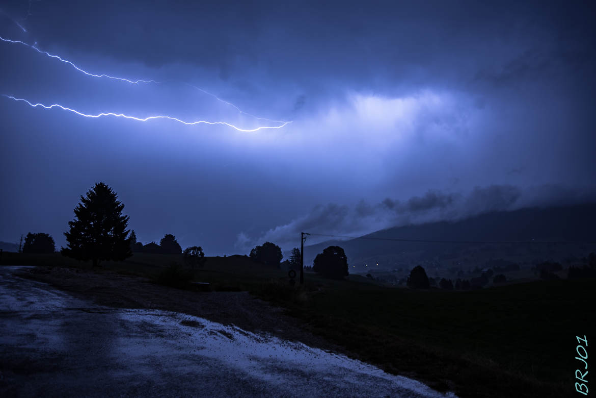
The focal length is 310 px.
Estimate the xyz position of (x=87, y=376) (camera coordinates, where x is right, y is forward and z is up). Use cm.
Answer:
(-400, 588, -337)

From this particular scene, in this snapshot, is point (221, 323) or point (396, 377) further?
point (221, 323)

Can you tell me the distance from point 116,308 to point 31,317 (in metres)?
3.26

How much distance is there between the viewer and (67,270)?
1157 inches

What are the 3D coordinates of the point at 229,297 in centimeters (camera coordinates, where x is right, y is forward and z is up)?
(-475, 2161, -685)

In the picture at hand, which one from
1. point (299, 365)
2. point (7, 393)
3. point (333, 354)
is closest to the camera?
point (7, 393)

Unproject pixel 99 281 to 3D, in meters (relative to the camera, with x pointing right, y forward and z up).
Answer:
(-14.41, 22.47, -6.01)

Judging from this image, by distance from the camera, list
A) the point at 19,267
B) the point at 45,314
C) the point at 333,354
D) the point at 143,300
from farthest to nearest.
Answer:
1. the point at 19,267
2. the point at 143,300
3. the point at 45,314
4. the point at 333,354

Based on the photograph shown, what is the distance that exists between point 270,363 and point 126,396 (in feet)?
11.6

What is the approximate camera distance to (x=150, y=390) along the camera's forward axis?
546cm

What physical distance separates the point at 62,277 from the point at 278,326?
20204 millimetres

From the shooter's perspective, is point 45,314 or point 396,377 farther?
point 45,314

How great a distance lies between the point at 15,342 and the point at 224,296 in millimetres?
14679

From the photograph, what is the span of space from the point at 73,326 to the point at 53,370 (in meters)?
4.35

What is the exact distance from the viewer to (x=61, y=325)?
32.0ft

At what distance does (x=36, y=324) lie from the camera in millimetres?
9695

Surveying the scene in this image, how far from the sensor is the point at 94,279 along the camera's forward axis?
23438mm

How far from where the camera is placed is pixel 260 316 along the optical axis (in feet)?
50.1

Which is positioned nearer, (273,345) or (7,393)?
(7,393)

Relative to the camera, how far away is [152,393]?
17.5 feet

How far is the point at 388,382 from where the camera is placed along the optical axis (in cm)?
680

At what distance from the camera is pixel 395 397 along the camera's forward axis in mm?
5902

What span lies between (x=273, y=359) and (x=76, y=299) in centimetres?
1206
